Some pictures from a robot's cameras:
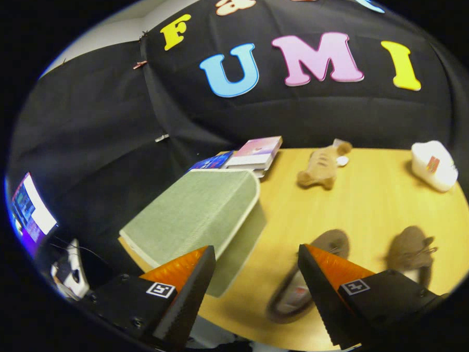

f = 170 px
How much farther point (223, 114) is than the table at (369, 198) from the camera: 548 mm.
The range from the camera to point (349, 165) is 516 mm.
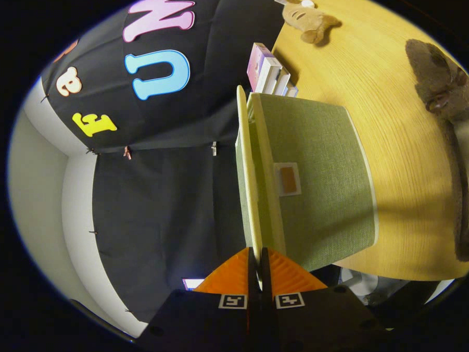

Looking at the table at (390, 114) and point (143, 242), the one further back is point (143, 242).
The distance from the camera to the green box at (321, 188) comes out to 184 mm.
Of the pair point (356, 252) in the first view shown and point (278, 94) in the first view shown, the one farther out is point (278, 94) in the first view shown.
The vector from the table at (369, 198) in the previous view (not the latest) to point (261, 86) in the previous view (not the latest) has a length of 704 mm.
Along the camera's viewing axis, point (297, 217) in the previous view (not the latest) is 404 mm out.
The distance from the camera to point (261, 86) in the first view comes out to 704 mm.
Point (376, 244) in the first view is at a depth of 234 mm.
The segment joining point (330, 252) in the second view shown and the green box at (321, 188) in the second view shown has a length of 96 mm.
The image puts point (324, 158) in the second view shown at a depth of 195 mm.
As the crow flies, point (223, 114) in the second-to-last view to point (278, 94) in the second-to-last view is 336 mm.
